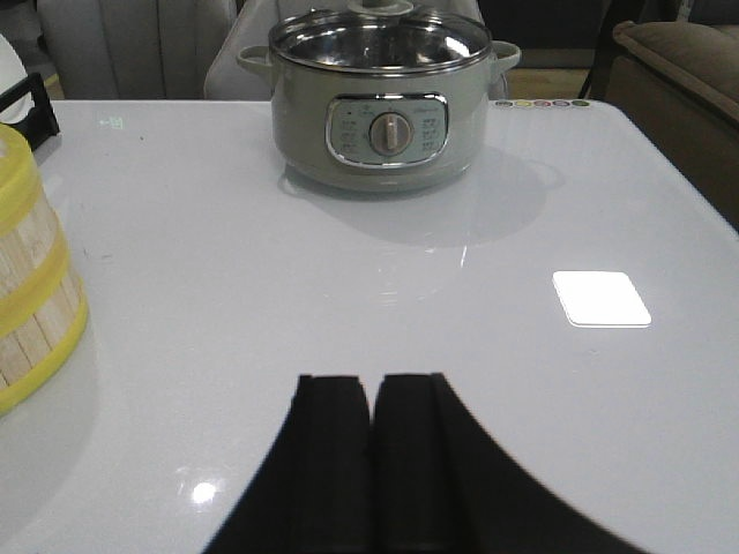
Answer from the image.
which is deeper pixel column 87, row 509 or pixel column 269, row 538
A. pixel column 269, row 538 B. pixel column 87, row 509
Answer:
B
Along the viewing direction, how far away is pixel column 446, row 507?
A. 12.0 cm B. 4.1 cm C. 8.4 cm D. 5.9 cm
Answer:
C
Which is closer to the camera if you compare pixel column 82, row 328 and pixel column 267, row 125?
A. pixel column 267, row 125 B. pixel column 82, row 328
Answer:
B
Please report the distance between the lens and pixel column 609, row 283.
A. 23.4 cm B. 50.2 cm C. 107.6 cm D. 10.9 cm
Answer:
B
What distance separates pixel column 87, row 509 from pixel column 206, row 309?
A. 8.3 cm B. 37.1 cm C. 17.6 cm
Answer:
C
